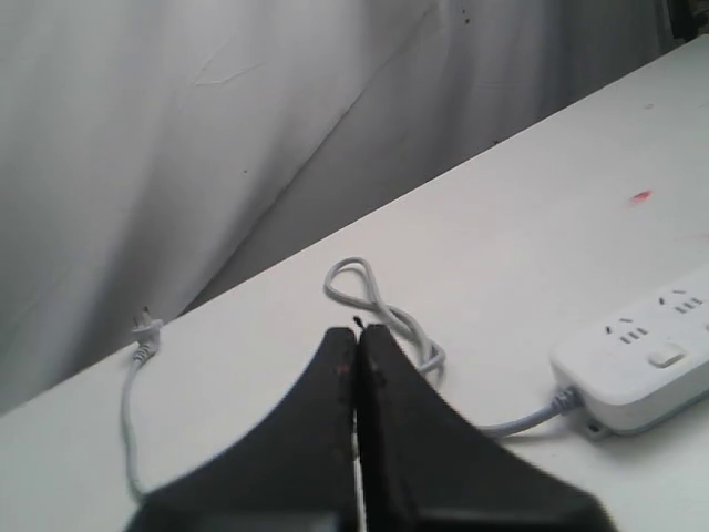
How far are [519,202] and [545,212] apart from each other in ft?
0.17

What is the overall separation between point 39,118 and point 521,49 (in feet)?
3.04

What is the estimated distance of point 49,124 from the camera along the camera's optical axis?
81.5 centimetres

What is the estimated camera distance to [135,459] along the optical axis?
1.569ft

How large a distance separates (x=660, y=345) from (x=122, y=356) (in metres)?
0.59

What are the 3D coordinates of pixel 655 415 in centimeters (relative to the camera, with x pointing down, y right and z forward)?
(9.5, 16.6, 30.2)

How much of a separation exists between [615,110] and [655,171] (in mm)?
237

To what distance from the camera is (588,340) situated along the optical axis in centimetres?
34.3

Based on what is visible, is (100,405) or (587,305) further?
(100,405)

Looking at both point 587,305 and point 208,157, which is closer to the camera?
point 587,305

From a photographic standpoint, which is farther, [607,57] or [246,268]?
[607,57]

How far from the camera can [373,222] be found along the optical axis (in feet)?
2.45

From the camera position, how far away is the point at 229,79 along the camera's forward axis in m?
0.92

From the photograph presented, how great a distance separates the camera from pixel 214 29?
2.935ft

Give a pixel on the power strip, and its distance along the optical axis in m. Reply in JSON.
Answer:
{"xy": [653, 370], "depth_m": 0.306}

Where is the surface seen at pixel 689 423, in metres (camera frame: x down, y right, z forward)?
(0.100, 0.185, 0.302)

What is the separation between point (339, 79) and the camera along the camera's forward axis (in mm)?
1019

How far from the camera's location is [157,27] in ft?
2.81
